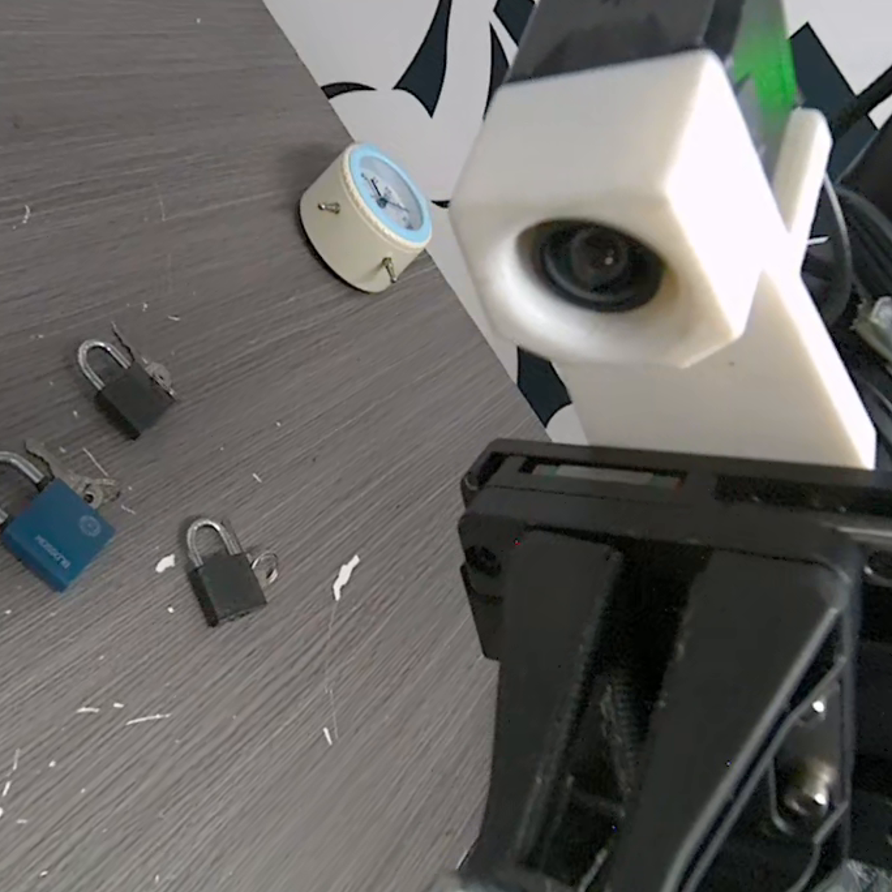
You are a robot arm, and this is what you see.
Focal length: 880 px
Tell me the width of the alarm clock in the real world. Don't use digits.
Eighty-one millimetres.
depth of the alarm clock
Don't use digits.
Five hundred seventy-eight millimetres.
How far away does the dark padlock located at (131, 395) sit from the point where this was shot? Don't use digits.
Four hundred forty-one millimetres.
